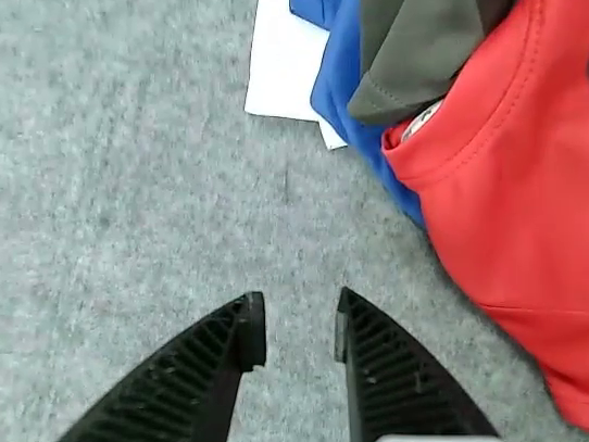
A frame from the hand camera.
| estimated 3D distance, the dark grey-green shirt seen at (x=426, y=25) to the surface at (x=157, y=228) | 6 inches |
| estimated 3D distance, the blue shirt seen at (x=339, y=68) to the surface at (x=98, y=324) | 7 inches |
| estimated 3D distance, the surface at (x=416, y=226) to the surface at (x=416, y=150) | 2 inches |
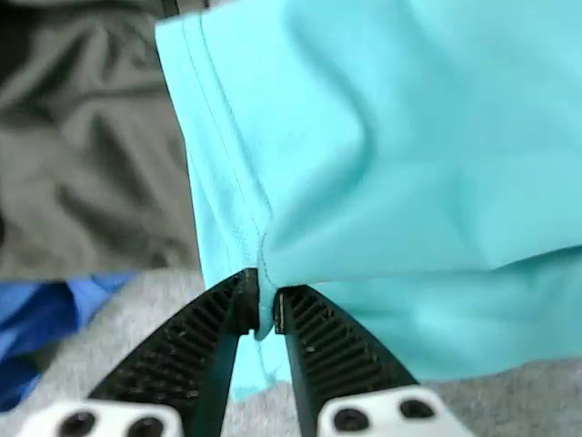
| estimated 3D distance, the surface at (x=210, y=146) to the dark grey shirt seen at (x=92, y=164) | 2 inches |
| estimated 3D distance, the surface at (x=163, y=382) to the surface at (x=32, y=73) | 5 inches |
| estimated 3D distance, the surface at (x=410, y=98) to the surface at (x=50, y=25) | 6 inches |
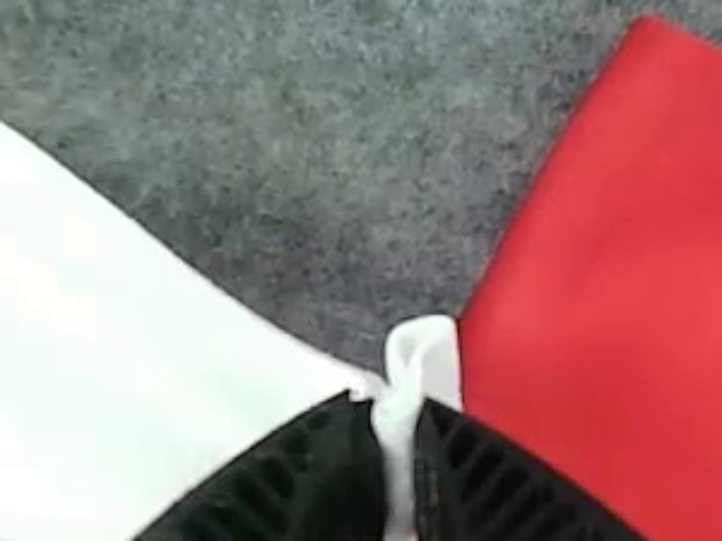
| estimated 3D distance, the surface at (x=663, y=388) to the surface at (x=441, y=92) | 3 inches |
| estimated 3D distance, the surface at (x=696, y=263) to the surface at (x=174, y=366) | 4 inches |
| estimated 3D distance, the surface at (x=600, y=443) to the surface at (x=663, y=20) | 3 inches |
